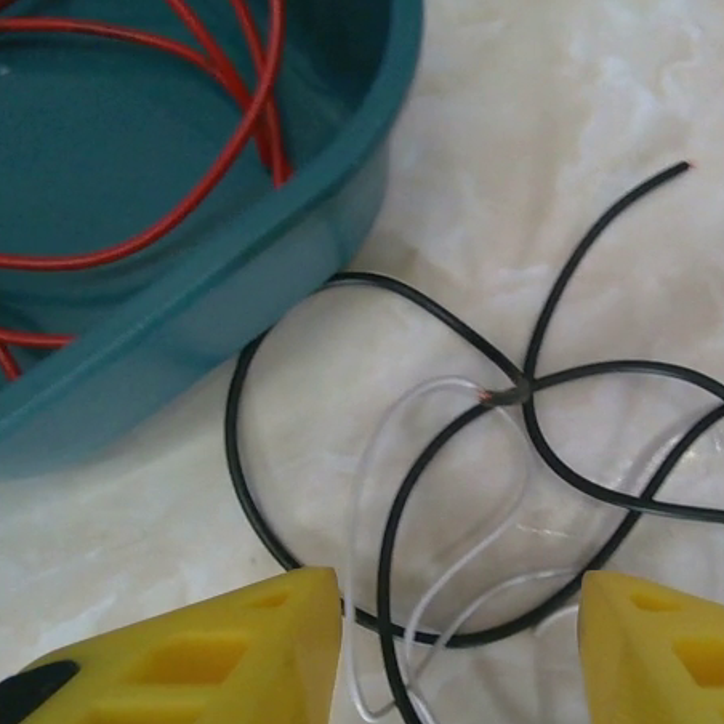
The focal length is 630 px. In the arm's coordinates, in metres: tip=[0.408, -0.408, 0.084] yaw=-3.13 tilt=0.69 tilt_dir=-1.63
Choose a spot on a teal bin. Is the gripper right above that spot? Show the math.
Teal bin: pixel (84, 136)
Where the gripper would land: (445, 569)
Error right in the image ≈ -0.102 m
Error up in the image ≈ 0.114 m
Image right, in the arm's axes = (cos(yaw), sin(yaw)) = (cos(-3.13), sin(-3.13)) = (-1.000, -0.012)
Image up, in the arm's axes = (-sin(yaw), cos(yaw)) = (0.012, -1.000)
Move = error right · image right + error up · image up = -0.102 · (-1.000, -0.012) + 0.114 · (0.012, -1.000) = (0.103, -0.113) m
Target = tip + move = (0.408, -0.408) + (0.103, -0.113) = (0.511, -0.521) m
Distance to move = √(0.103² + (-0.113)²) = 0.153 m
Lined up (within 0.02 m)? 0.153 ≥ 0.02, so no
